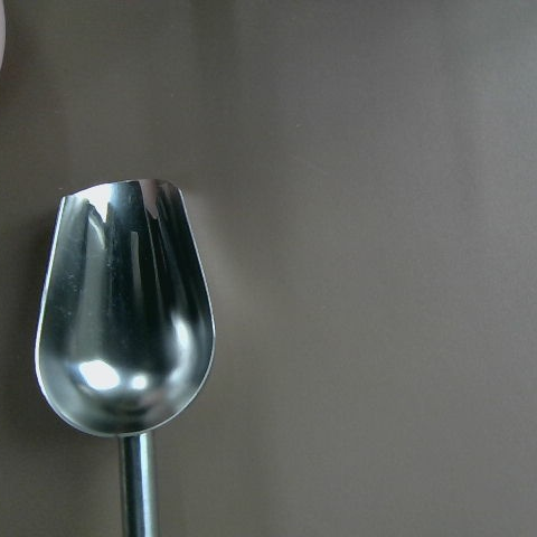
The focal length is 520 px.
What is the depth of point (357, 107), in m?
0.316
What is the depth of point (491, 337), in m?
0.319
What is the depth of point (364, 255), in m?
0.317
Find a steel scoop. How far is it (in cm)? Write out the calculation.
Location: (125, 338)
Endpoints: (35, 344), (210, 367)
Apparent span = sqrt((210 - 35)^2 + (367 - 344)^2) = 177 px
True span: about 9.3 cm
Distance from the camera = focal length * true span / apparent span = 520 * 9.3 / 177 = 27.3 cm
